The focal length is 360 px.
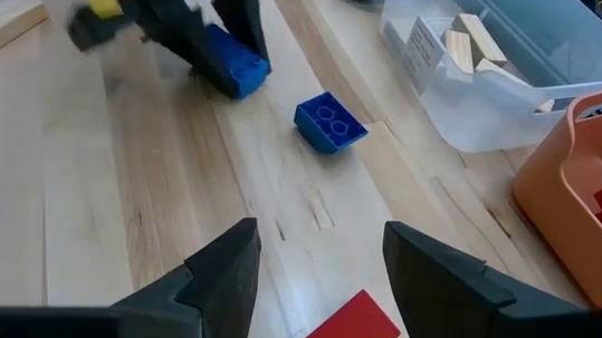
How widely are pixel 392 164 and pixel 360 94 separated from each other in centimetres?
7.7

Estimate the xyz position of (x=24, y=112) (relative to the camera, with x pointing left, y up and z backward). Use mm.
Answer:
(202, 41, -257)

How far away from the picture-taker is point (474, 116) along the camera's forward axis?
11.05 inches

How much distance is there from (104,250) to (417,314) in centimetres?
19.5

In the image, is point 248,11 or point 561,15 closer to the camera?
point 248,11

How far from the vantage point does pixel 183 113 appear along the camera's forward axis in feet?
0.93

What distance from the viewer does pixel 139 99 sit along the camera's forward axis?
0.28 m

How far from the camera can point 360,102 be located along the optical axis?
32.4 cm

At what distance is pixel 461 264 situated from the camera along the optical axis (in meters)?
0.07

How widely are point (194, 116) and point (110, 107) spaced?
0.06m

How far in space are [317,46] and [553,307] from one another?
0.33 m

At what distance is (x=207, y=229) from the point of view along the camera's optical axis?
9.17 inches

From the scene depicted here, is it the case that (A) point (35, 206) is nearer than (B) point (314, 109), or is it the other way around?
(A) point (35, 206)

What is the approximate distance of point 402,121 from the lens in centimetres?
32.0

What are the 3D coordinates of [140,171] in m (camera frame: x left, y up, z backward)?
(0.111, -0.002, -0.247)

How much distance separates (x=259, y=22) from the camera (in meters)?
0.28

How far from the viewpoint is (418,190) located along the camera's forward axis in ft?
0.92

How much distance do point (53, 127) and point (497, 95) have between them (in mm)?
313

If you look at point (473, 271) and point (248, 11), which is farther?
point (248, 11)

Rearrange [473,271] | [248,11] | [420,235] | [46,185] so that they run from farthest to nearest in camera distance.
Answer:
[248,11] > [46,185] > [420,235] > [473,271]

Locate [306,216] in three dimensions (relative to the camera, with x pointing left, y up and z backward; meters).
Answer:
(-0.004, -0.033, -0.251)

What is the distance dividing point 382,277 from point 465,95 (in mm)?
154

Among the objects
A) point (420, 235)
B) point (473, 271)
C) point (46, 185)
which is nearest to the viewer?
point (473, 271)
